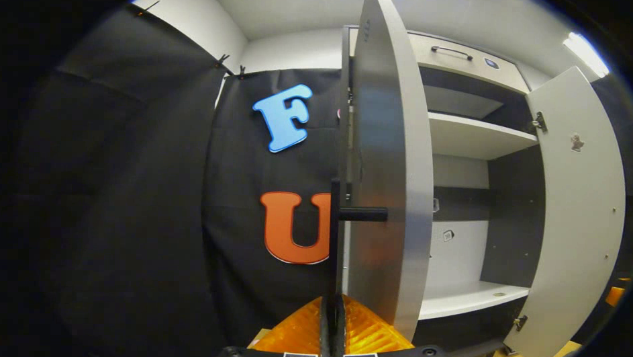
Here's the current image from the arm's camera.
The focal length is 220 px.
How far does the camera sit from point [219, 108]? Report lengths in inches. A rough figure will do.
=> Maybe 34 in.
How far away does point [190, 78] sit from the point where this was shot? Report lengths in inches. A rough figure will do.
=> Estimated at 27 in.
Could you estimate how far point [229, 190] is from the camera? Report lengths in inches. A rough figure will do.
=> It's about 30 in away.
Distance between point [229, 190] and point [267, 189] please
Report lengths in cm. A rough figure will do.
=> roughly 15 cm
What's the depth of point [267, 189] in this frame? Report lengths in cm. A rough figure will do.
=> 77 cm or so.
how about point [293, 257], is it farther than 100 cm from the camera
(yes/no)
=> no
